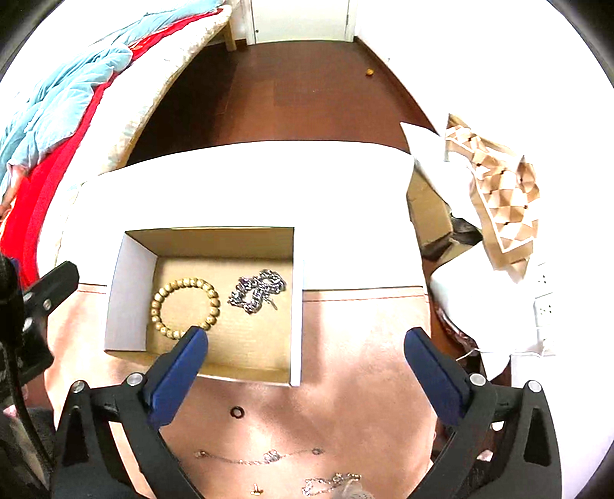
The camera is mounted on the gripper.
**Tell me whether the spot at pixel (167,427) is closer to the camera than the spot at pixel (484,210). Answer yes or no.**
yes

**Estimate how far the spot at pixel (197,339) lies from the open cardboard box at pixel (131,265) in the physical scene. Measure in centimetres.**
about 17.2 centimeters

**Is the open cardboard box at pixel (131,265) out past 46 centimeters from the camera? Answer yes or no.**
no

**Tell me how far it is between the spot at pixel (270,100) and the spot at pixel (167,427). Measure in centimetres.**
about 132.6 centimeters

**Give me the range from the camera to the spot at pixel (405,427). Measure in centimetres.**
about 19.1 centimeters

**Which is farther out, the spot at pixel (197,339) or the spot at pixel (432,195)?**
the spot at pixel (432,195)

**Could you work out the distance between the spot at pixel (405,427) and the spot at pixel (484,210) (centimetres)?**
about 62.7 centimeters

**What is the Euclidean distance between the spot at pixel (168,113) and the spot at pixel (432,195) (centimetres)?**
about 141.1 centimeters

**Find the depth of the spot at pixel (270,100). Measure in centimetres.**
about 102.4 centimeters

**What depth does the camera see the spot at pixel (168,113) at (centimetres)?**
about 101.6 centimeters

